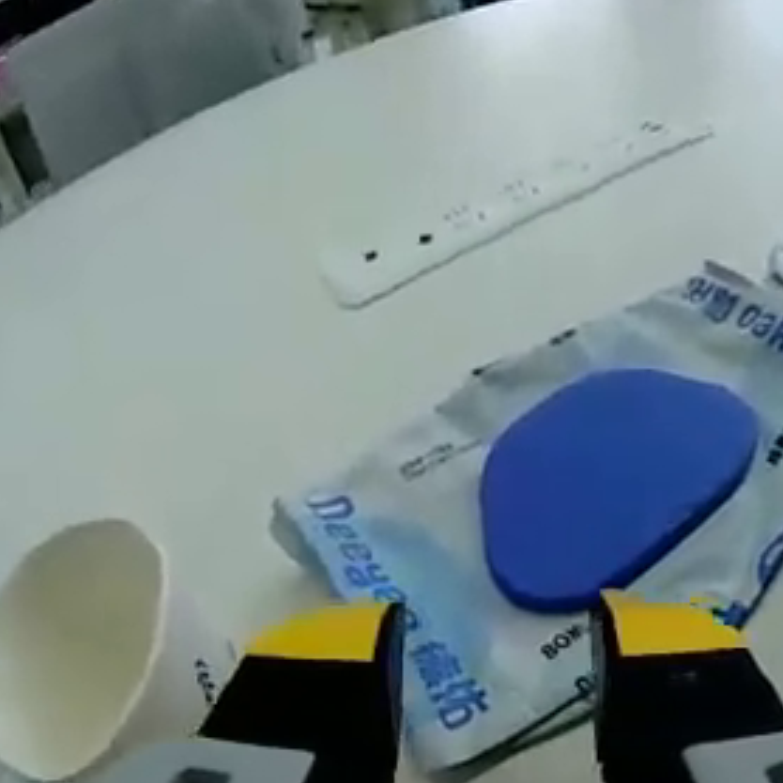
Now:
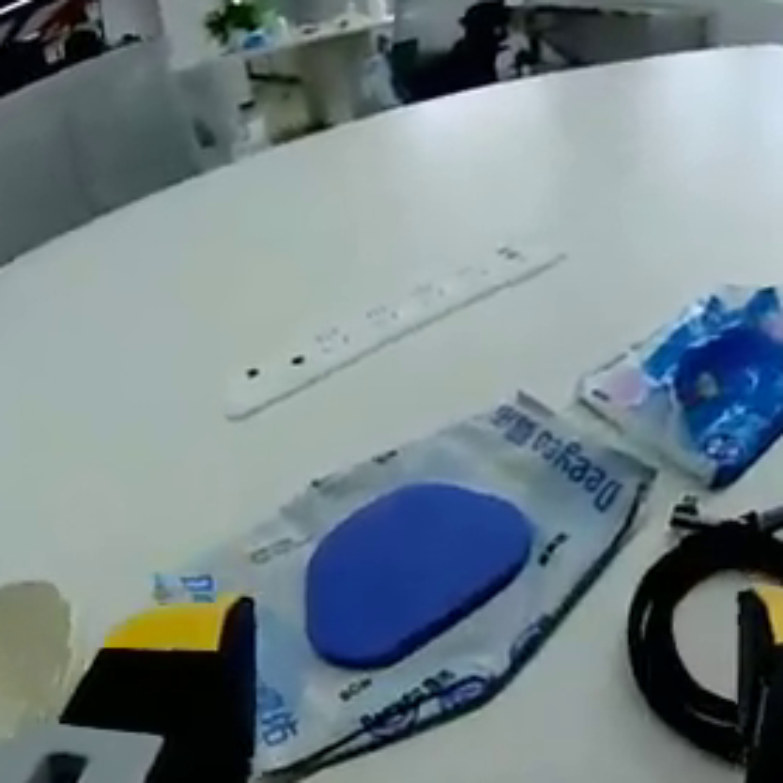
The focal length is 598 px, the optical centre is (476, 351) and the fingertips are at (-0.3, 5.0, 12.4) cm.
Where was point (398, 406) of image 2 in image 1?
[559, 285]
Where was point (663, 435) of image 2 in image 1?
out of view
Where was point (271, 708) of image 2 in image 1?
[445, 678]
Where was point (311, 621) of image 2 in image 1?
[491, 550]
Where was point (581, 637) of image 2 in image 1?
out of view
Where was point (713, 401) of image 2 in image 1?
out of view
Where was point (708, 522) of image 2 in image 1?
out of view
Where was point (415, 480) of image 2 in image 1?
[604, 366]
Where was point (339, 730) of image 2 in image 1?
[544, 701]
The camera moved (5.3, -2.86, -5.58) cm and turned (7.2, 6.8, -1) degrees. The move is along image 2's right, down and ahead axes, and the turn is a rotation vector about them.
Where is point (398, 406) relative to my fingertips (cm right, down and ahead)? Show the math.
In image 1: (559, 285)
Lens distortion: small
With the camera's turn undone = (559, 285) rotated by (-7.2, -6.8, 1) degrees = (488, 362)
Shift in x = 488 − 398 = 90 px
Pixels from centre = 488 − 476 = 12 px
Depth = (focal length × move right − pixels from centre × move ahead) / shift = (598 × 5.3 − 12 × (-5.58)) / 90 = (3169.4 − (-66.96)) / 90 = 3236.36 / 90 = 36.0 cm
Right of the camera = (x − centre x) × depth / focal length = (398 − 476) × 36.0 / 598 = -4.7 cm
Down from the camera = (y − centre y) × depth / focal length = (406 − 351) × 36.0 / 598 = 3.3 cm
From the fingertips = (right, down, depth) − fingertips = (-4.7, 3.3, 36.0) − (-0.3, 5.0, 12.4) = (-4.4, -1.7, 23.6) cm
Would closing now pinch that exact spot? no
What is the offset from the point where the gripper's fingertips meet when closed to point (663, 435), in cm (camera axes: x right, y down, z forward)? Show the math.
In image 1: out of view, so can't triangulate
Depth by eye ≈ 29.4 cm
Right of the camera ≈ 9.6 cm
Down from the camera ≈ 4.3 cm
From the fingertips = (right, down, depth) − fingertips = (9.6, 4.3, 29.4) − (-0.3, 5.0, 12.4) = (9.9, -0.7, 17.0) cm
Would closing now pinch that exact spot? no
